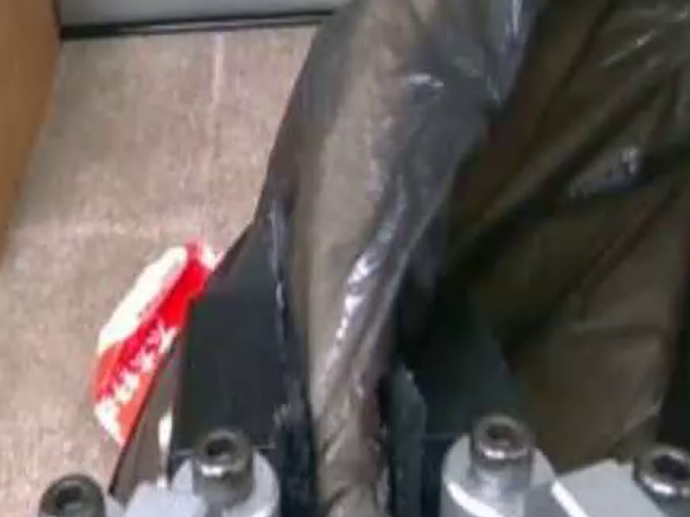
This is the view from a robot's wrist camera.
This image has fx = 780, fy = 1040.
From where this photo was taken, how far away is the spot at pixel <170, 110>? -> 85.5 centimeters
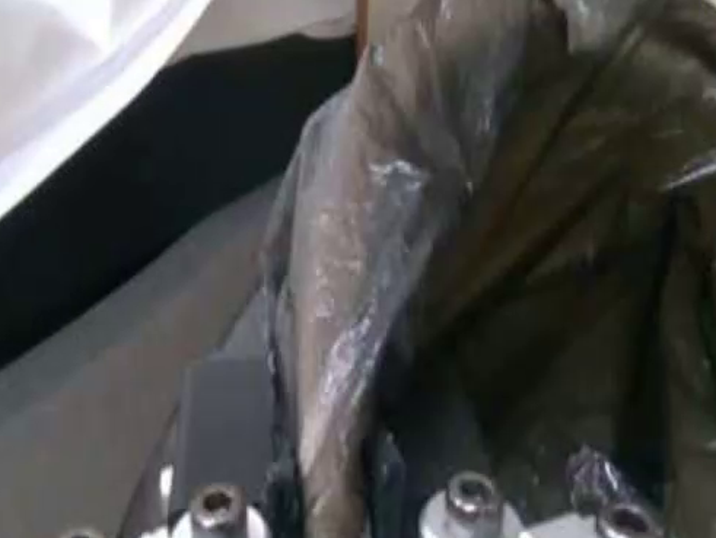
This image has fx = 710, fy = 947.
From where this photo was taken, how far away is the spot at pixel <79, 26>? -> 40.6 centimeters
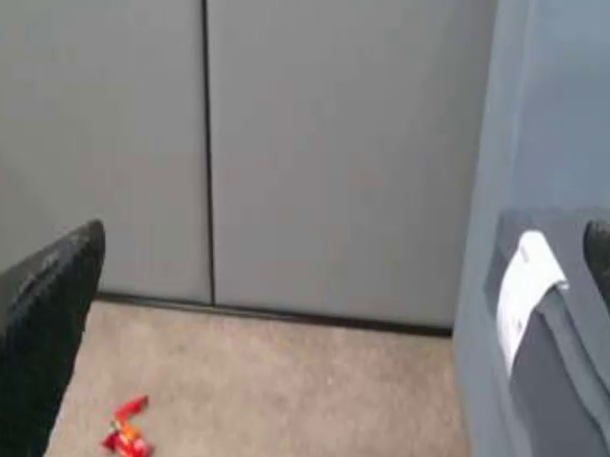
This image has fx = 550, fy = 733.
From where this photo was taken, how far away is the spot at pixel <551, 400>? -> 38.3 centimeters
